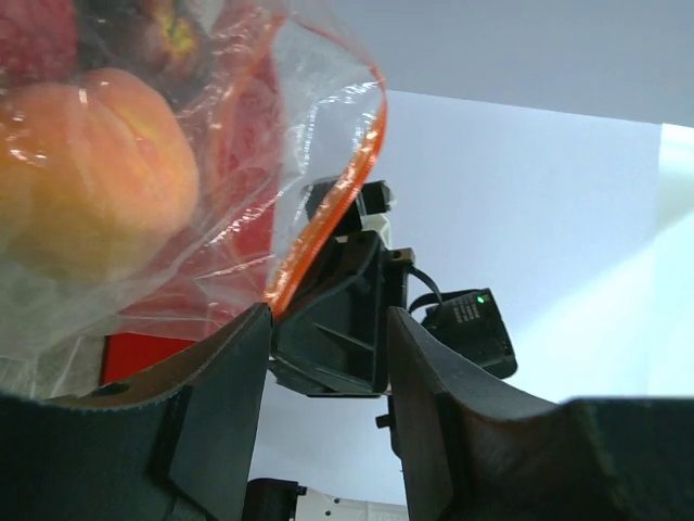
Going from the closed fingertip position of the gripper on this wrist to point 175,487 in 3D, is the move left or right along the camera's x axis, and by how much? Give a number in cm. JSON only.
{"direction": "left", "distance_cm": 2.2}

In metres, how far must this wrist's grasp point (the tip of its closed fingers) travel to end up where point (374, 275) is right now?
0.102

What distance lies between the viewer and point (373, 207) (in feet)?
1.011

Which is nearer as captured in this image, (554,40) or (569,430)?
(569,430)

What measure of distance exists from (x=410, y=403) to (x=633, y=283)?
893 mm

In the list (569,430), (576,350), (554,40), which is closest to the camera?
(569,430)

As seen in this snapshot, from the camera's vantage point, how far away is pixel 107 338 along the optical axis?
1.036 ft

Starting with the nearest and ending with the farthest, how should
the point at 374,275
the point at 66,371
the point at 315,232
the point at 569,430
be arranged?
1. the point at 569,430
2. the point at 315,232
3. the point at 374,275
4. the point at 66,371

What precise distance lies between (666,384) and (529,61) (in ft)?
2.121

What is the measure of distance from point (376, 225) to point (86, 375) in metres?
0.231

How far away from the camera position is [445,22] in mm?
709

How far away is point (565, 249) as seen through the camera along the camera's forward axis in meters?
0.831

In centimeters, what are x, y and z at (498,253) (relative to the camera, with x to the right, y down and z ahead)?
(30.4, -2.0, 84.4)

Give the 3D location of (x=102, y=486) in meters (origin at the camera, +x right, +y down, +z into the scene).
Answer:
(-0.032, 0.029, 0.054)

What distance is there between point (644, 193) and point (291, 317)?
90.7cm

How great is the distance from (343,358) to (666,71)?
32.13 inches

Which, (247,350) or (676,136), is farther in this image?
(676,136)

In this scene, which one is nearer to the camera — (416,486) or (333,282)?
(416,486)

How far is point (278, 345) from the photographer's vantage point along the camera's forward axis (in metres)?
0.180

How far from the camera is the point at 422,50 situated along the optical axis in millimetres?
779

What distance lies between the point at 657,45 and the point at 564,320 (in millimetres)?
484

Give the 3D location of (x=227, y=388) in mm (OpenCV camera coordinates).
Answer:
(-27, 28, 96)

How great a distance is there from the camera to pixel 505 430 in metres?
0.043

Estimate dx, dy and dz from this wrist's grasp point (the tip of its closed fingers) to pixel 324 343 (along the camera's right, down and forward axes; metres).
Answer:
(-0.004, 0.022, 0.063)

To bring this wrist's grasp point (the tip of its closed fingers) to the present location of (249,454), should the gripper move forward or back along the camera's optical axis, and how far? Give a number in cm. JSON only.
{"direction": "back", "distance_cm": 2.9}

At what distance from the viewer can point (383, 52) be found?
31.45 inches

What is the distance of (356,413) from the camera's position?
80.4cm
